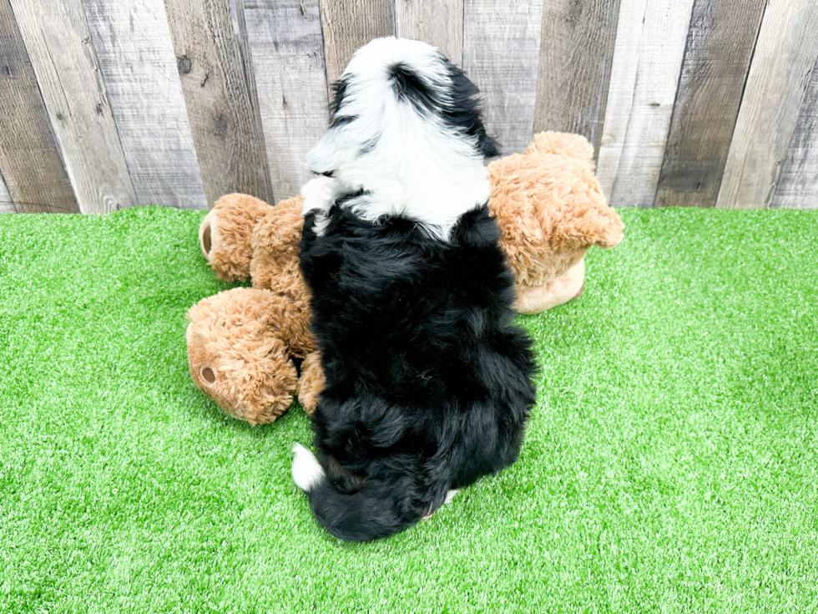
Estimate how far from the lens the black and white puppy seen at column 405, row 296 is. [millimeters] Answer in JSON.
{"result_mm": 474}
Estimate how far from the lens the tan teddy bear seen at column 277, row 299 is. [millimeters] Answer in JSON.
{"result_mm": 600}
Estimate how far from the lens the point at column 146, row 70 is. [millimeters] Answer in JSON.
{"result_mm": 712}
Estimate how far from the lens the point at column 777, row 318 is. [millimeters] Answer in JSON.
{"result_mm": 659}
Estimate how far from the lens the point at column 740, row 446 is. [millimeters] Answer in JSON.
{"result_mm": 548}
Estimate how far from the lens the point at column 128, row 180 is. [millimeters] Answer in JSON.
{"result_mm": 789}
